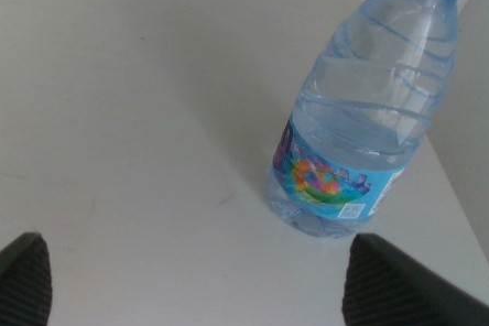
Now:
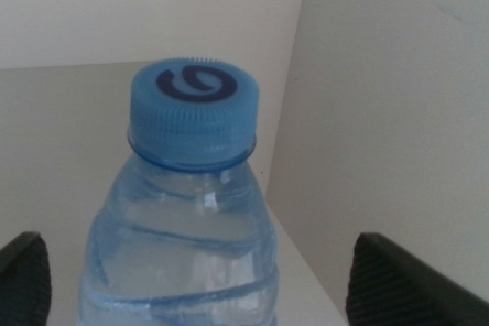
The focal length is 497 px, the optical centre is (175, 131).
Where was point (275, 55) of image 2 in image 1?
hidden
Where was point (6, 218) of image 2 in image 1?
[215, 55]
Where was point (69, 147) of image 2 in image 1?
[262, 23]
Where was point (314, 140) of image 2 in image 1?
[464, 86]
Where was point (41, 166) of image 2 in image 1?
[240, 30]
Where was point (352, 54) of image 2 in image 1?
out of view
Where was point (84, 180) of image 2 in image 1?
[272, 48]
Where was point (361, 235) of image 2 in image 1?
on the gripper
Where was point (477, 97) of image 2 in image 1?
out of view
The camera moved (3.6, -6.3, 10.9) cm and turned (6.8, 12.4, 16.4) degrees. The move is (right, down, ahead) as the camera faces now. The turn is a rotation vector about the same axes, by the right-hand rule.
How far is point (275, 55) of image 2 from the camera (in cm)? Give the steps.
Match in image 1: hidden, so can't triangulate
Estimated depth ≈ 58.5 cm
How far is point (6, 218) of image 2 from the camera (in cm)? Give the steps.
Match in image 1: (215, 55)
Lens distortion: small
With the camera's turn undone = (215, 55) rotated by (-6.8, -12.4, -16.4) degrees = (94, 121)
Disparity in y = 121 - 218 = -97 px
Pixels from centre = 121 - 131 = -10 px
Depth = (focal length * move down - pixels from centre * move ahead) / disparity = (497 * (-6.3) - (-10) * 10.9) / (-97) = (-3131.1 - (-109)) / (-97) = -3022.1 / (-97) = 31.2 cm
